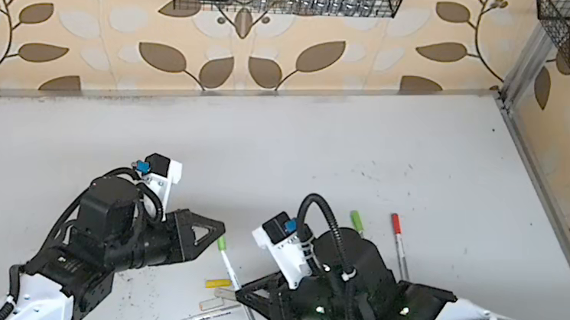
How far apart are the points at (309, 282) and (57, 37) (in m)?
0.757
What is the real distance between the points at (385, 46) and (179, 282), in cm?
65.0
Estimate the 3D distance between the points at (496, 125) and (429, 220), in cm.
30.8
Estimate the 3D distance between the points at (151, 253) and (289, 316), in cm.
19.1
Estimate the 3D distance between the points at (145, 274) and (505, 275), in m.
0.608
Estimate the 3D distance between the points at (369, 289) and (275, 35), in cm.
66.8
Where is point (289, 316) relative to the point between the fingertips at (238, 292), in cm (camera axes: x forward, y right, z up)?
-8.5, 6.0, -0.8
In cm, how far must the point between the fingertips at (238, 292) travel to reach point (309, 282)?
12.4
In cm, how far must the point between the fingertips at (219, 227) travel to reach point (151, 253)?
13.1
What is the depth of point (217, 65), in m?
1.219
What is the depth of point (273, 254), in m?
0.722
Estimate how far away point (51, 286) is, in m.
0.587
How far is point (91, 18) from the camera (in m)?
1.132
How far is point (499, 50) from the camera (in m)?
1.177
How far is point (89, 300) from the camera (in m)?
0.608
